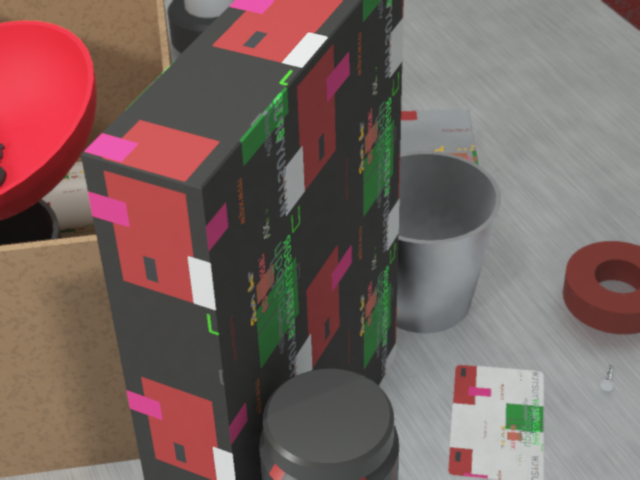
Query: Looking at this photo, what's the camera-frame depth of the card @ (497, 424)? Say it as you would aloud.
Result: Seventy-two centimetres
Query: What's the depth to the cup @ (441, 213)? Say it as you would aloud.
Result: Eighty centimetres
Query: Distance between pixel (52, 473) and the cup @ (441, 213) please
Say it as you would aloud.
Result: Twenty-nine centimetres
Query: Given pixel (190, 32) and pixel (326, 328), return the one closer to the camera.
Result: Pixel (326, 328)
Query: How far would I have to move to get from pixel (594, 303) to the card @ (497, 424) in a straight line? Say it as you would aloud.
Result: Eleven centimetres
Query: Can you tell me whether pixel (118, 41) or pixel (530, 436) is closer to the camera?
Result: Pixel (530, 436)
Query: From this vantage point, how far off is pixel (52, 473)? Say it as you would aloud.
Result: Seventy centimetres
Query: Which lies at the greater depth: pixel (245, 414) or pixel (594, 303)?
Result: Pixel (594, 303)
